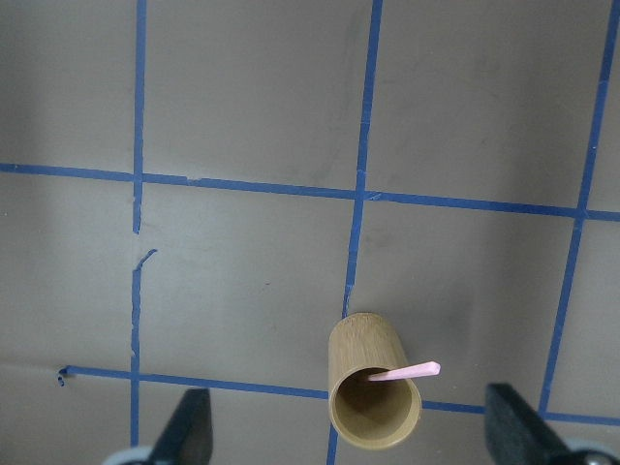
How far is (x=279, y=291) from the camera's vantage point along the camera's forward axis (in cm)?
51.3

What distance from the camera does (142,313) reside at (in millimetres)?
525

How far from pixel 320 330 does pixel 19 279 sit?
0.356 m

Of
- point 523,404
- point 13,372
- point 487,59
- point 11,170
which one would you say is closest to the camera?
point 523,404

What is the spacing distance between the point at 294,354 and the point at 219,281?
121mm

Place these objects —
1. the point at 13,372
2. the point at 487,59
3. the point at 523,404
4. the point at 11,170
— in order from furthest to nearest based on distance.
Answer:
the point at 13,372 → the point at 11,170 → the point at 487,59 → the point at 523,404

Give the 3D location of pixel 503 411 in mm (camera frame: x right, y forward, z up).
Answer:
(56, 132, -52)

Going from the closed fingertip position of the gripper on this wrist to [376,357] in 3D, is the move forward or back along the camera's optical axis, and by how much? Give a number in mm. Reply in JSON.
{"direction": "forward", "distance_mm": 237}

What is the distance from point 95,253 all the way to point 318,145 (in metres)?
0.282

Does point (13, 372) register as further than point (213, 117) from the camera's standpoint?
Yes

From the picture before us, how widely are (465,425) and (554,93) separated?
38.3cm

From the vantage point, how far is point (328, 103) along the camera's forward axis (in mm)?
473

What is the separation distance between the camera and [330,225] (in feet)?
1.628

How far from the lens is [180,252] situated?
0.510m

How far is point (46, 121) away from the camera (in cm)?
49.1

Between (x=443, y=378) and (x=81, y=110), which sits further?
(x=443, y=378)

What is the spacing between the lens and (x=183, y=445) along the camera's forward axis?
0.113 metres

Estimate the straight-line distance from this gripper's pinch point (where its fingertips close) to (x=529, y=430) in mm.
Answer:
63

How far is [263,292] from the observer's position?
514 mm

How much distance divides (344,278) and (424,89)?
21.9 centimetres

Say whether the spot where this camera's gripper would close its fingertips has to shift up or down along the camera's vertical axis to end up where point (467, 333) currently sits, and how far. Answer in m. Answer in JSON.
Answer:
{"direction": "down", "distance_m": 0.057}

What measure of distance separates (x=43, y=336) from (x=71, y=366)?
0.049 metres

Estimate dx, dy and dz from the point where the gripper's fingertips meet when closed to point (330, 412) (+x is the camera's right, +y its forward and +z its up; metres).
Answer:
(0.005, 0.236, -0.100)

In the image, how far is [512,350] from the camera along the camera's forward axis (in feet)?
1.679

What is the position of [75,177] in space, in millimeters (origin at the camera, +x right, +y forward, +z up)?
(-263, 500, 61)

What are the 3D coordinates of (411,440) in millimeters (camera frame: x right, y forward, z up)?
(118, 538, -248)

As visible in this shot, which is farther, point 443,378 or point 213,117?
point 443,378
